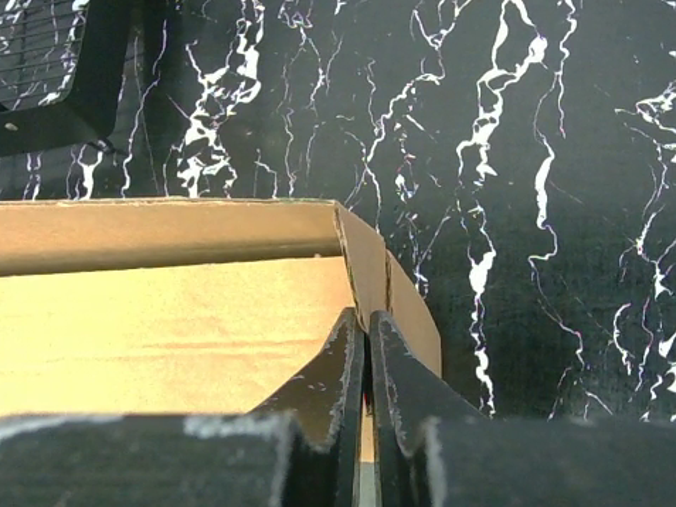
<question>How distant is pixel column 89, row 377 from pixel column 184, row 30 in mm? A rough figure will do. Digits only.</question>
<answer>370</answer>
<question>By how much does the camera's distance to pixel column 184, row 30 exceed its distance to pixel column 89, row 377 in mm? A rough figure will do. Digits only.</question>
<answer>284</answer>
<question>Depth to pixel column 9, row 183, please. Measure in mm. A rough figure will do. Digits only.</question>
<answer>490</answer>
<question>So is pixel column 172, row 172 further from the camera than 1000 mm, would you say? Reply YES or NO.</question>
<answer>NO.</answer>
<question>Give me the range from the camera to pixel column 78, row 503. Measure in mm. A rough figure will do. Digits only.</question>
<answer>32</answer>
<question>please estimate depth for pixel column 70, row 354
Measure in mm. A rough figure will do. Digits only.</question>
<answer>196</answer>
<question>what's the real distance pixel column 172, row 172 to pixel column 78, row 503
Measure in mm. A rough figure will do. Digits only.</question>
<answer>429</answer>
